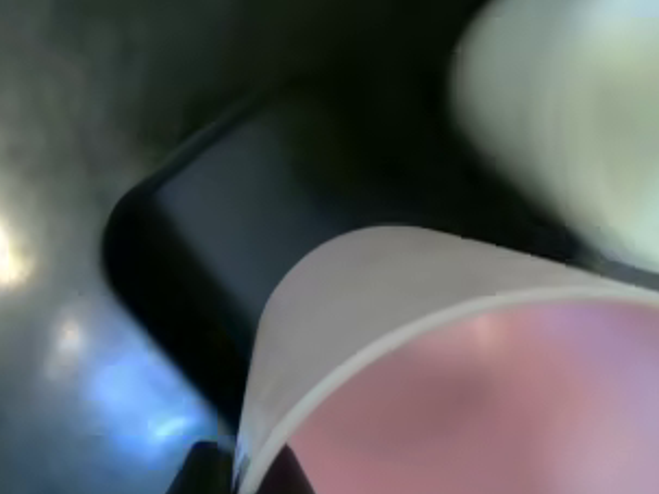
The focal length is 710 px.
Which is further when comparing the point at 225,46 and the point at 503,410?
the point at 225,46

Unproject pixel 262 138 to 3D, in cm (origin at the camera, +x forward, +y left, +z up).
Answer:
(22.8, 2.2, 3.5)

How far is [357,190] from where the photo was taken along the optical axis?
0.788 feet

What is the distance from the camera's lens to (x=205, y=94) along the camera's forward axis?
0.221 m

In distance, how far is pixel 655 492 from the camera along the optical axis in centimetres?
12.1

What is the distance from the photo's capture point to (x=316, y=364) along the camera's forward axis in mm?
89

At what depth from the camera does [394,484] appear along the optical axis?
0.148 metres

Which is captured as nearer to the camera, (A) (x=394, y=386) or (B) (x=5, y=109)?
(A) (x=394, y=386)

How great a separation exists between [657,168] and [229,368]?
0.141 metres

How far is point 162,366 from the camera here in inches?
9.28

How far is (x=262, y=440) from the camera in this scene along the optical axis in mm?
82

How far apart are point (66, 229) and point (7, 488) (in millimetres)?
96

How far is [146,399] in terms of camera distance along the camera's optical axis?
0.237 metres

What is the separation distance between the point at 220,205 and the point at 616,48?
0.120 metres

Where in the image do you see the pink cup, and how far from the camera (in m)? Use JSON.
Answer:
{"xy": [542, 466], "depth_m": 0.139}

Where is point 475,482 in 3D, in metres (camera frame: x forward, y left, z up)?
(0.145, -0.028, -0.047)

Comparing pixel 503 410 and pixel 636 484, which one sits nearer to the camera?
pixel 636 484

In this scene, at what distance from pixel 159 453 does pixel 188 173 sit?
0.100m
